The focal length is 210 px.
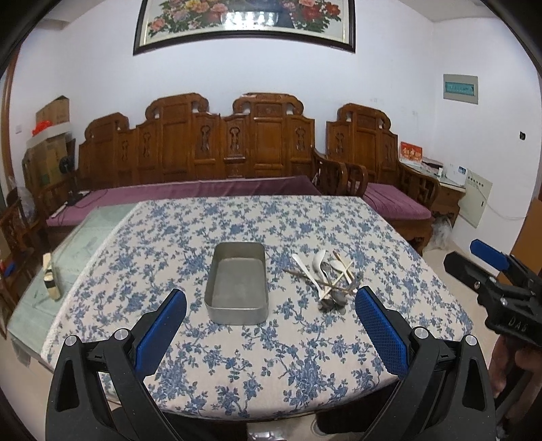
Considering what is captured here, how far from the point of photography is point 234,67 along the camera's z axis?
1.19 meters

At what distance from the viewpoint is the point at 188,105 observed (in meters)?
1.27

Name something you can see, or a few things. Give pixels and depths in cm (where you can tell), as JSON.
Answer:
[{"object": "glass-topped side table", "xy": [67, 258]}, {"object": "carved wooden sofa", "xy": [203, 153], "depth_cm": 140.8}, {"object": "blue-flowered tablecloth", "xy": [271, 356], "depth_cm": 32.1}, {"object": "empty metal tin", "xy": [237, 283], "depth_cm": 47.0}]

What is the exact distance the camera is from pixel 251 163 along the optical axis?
1.47 meters

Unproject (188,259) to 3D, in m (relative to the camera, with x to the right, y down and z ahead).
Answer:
(-0.223, 0.078, 0.534)

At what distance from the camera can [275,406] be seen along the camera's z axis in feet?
0.78

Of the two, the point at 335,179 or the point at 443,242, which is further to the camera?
the point at 443,242

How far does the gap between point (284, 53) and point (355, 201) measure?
1.26m

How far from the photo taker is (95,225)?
65.1cm

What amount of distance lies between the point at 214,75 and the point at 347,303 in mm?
1644

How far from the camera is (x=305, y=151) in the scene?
1482 millimetres

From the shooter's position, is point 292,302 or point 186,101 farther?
point 186,101

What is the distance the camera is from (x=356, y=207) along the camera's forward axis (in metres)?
0.87

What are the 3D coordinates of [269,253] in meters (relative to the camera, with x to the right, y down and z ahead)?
(-0.002, 0.063, 0.576)

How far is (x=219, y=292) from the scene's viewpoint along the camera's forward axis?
44.3 centimetres

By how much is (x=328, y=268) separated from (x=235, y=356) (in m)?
0.31

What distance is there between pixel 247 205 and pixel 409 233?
1.09 metres

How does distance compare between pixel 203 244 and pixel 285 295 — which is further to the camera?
pixel 203 244
